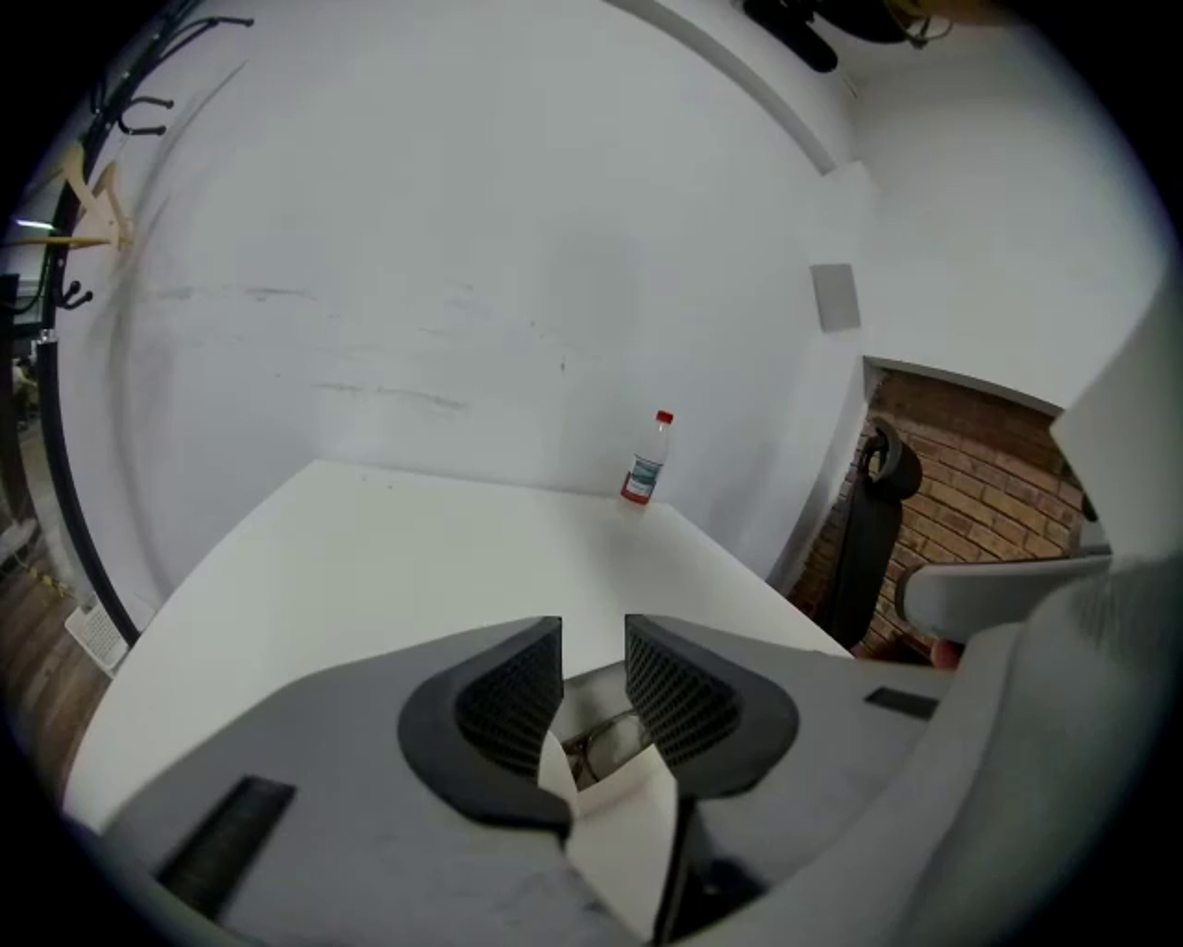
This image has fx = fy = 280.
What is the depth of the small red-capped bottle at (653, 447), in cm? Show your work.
Real size ≈ 19.3 cm
Edge pixels: (632, 502), (667, 414)
Size in pixels = √((667 - 632)² + (502 - 414)²) = 95 px
Depth = focal length · real size / size in pixels = 280 · 19.3 / 95 = 56.9 cm
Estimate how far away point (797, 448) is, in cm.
85.4
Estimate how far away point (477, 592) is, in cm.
27.8
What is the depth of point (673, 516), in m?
0.670
